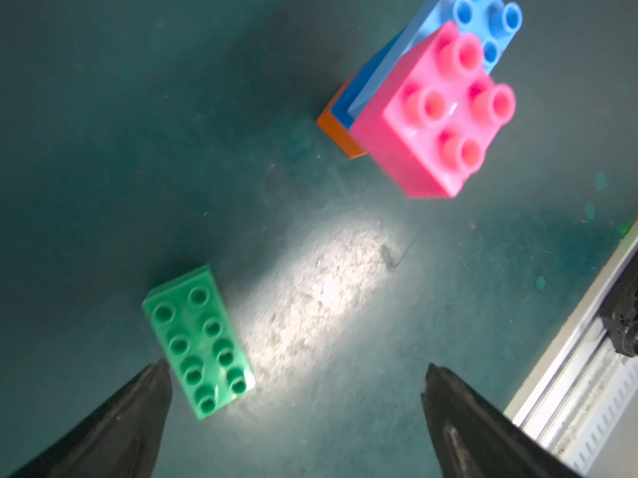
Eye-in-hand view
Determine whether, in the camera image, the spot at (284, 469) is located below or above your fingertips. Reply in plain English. In the camera image, the spot at (284, 469) is below the fingertips.
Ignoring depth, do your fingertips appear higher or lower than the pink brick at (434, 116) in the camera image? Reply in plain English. The fingertips are lower in the camera image.
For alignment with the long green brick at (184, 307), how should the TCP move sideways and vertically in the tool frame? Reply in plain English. To center the long green brick at (184, 307) on the tool axis, the gripper moves 52 mm left and 4 mm up.
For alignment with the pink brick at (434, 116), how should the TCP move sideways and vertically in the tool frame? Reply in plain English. To center the pink brick at (434, 116) on the tool axis, the gripper moves 35 mm right and 82 mm up.
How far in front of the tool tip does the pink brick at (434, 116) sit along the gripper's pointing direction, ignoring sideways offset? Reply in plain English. The pink brick at (434, 116) lies ahead of the gripper tips, along the gripper axis, by 13 mm.
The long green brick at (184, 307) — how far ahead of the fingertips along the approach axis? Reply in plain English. In the gripper's forward direction, the gap from the tips to the long green brick at (184, 307) measures 32 mm.
